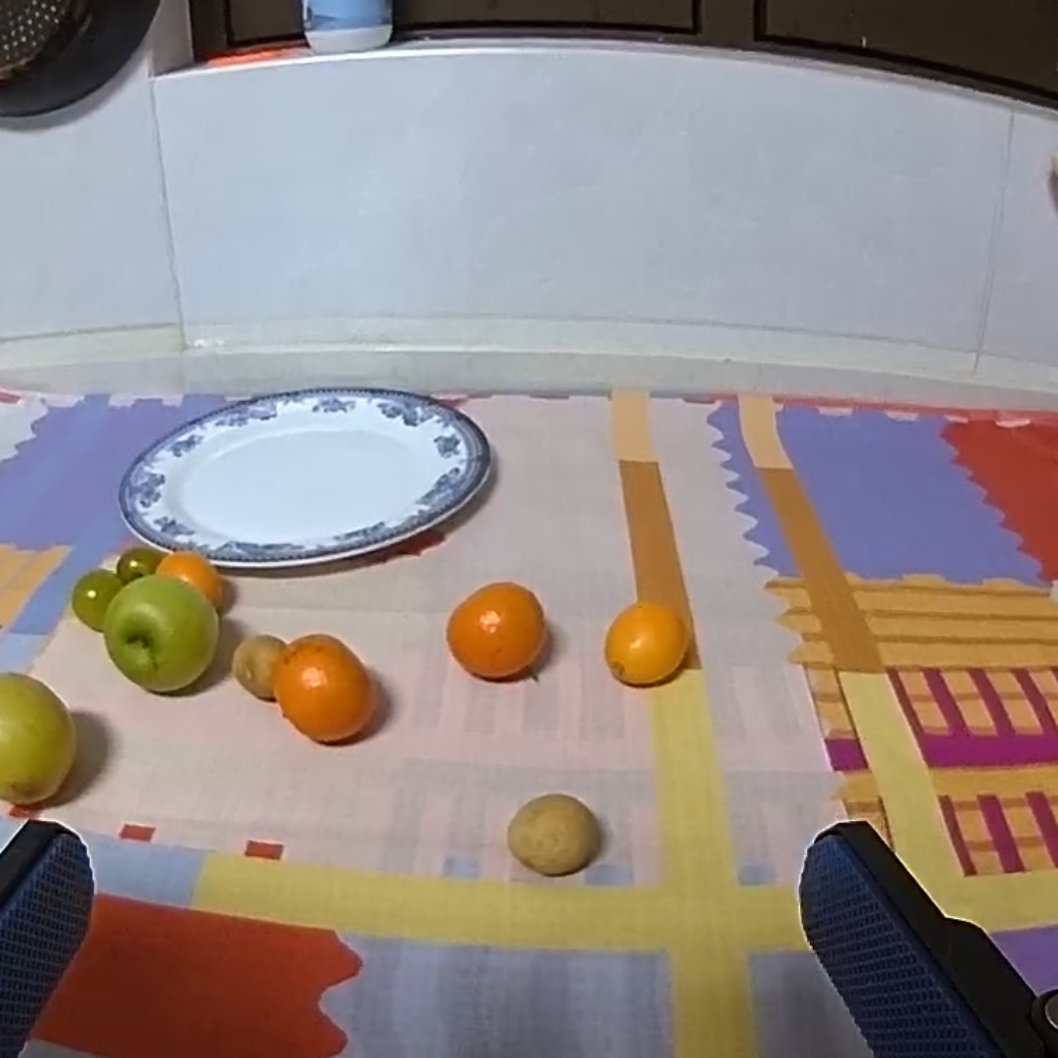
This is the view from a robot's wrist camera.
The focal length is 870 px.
<question>how wide the small tan fruit @ (555,834) is?</question>
<answer>approximately 29 millimetres</answer>
<question>Camera-to-small tan fruit @ (555,834) range?</question>
<answer>approximately 266 millimetres</answer>
